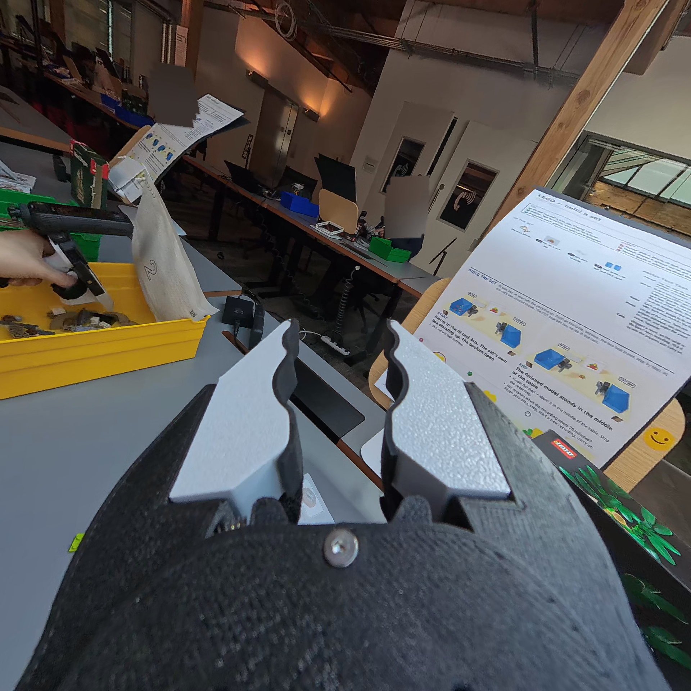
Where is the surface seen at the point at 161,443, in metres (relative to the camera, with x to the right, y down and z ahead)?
(-0.047, 0.025, 0.073)

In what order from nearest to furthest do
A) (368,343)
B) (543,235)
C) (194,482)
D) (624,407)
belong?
(194,482) < (624,407) < (543,235) < (368,343)

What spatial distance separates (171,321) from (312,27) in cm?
654.4

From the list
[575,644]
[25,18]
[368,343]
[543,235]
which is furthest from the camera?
[25,18]

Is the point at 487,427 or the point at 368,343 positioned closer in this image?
the point at 487,427

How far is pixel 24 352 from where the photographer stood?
0.354 meters

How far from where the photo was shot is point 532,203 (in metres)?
0.460

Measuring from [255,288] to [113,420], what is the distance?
2.434 m

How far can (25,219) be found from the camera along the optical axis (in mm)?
380

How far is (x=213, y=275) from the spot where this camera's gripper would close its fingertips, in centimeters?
87.2

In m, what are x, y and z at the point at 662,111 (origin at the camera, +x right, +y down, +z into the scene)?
(2.831, -2.094, 2.593)

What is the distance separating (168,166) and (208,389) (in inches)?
41.07

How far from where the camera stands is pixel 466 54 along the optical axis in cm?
349.2

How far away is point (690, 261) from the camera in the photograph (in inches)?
14.71

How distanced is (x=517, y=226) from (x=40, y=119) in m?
2.316

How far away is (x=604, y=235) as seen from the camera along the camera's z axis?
411mm

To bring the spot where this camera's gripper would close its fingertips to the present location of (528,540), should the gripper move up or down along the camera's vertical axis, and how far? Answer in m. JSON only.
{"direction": "down", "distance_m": 0.050}

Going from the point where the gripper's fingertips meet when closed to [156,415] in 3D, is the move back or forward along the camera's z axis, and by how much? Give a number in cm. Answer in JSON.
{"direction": "forward", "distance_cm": 28.7}

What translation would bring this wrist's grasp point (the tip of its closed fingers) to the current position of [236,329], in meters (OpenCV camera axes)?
(-0.254, -0.024, 0.530)

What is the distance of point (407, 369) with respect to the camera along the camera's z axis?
9.9 cm

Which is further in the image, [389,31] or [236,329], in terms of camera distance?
[389,31]

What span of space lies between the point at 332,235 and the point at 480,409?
2.178m

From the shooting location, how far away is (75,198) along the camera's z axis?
36.60 inches

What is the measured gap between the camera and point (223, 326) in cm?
69.6

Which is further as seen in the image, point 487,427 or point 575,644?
point 487,427

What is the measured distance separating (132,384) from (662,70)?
450.4 centimetres

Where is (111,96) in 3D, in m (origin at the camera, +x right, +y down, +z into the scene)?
(-2.857, -3.046, 3.544)
